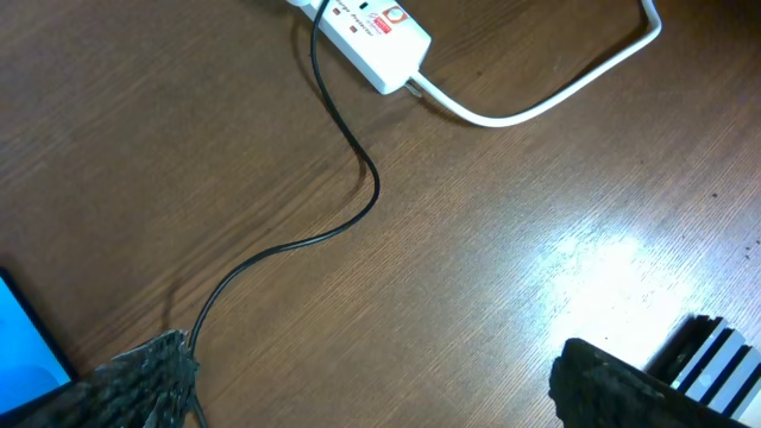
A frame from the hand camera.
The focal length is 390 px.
Which horizontal direction in the image must a gripper holding the white adapter located at 371,27 go to deliver it to the phone located at 38,372, right or left?
Answer: Left
If the image were rotated by two quarter turns, would the phone located at 38,372 sit on the left or right?
Answer: Right
